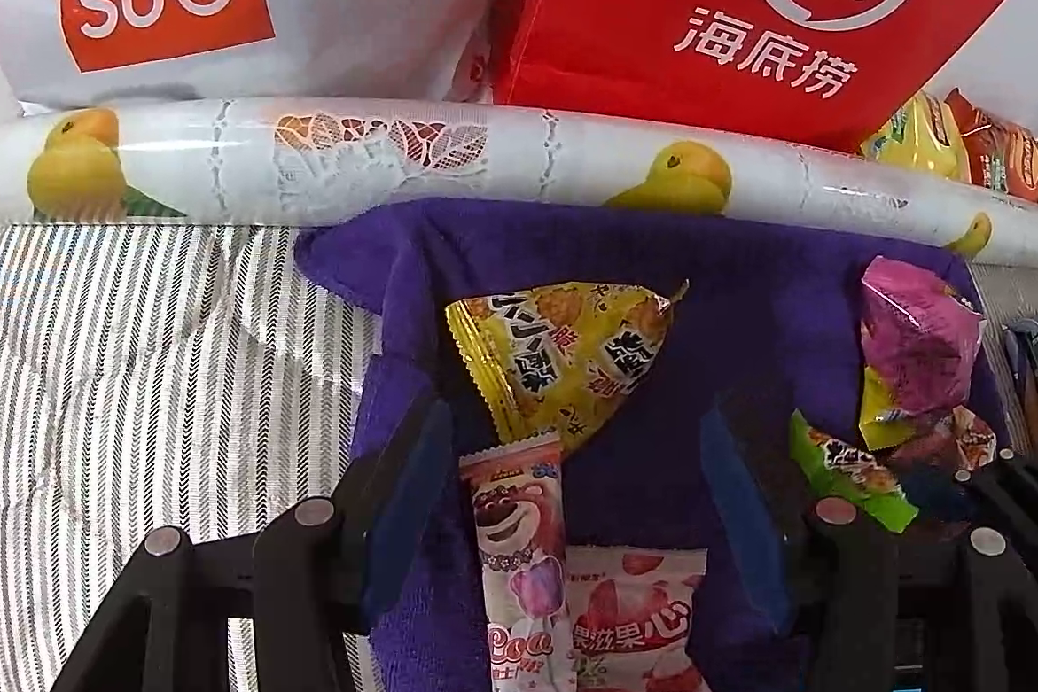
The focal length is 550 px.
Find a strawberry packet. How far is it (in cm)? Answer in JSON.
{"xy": [628, 596], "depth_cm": 16.5}
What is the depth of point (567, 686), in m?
0.114
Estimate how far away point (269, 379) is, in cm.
17.9
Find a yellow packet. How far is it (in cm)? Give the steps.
Pixel: (553, 356)
Edge pixels: (562, 282), (588, 438)
Size in the image = sqrt((588 - 562)^2 + (438 - 282)^2) = 158 px
Actual size ≈ 5.7 cm
Distance from the camera = focal length * actual size / size in the image = 550 * 5.7 / 158 = 19.8 cm
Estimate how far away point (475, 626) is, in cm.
13.6
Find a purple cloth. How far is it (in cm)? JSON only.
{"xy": [770, 305], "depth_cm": 26.4}
